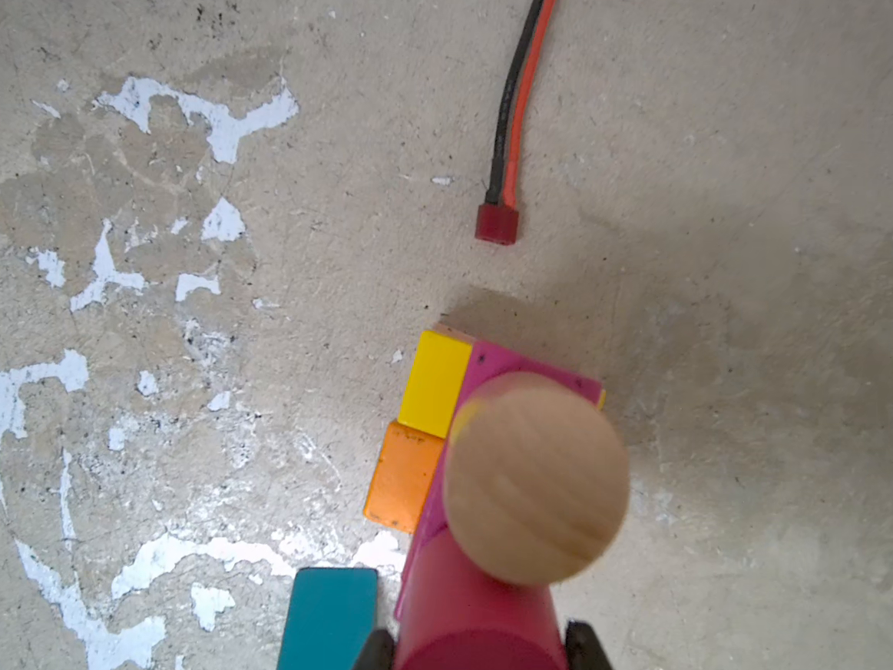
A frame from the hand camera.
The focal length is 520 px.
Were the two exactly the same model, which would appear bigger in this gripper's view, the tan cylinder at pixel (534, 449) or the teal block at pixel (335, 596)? the tan cylinder
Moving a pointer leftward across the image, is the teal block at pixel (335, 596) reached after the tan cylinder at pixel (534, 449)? yes
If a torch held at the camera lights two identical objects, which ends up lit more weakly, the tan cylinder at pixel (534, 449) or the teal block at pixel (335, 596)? the teal block
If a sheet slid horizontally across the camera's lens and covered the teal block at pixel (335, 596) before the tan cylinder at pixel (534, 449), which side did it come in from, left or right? left
